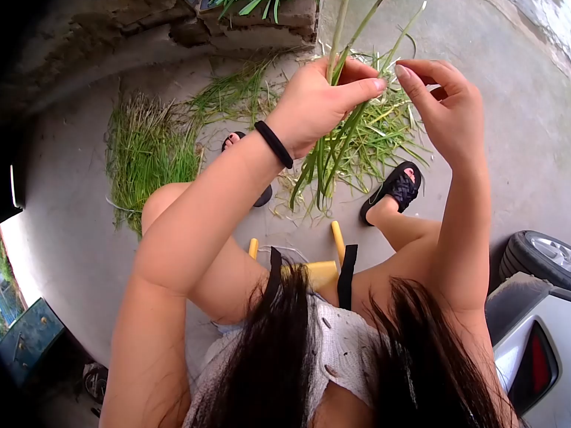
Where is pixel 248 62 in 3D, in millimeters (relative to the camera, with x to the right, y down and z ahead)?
(-137, -488, 617)

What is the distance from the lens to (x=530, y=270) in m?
0.380

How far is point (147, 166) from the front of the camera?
2.419 ft

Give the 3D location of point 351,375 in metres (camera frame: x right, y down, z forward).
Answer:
(0.061, 0.166, 0.183)

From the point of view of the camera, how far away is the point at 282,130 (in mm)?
171

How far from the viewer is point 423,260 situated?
28.9cm

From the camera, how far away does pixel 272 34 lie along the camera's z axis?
0.501 m

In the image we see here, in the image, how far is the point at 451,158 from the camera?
0.528 feet

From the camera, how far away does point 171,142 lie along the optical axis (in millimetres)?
740

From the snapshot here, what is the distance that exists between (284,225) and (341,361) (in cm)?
58.4

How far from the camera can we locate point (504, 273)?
0.551 m

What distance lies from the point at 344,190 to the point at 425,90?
576 millimetres

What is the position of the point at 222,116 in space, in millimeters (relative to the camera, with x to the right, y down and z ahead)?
(-222, -322, 697)

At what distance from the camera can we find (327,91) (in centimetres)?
16.2

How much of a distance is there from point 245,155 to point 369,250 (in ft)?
2.290
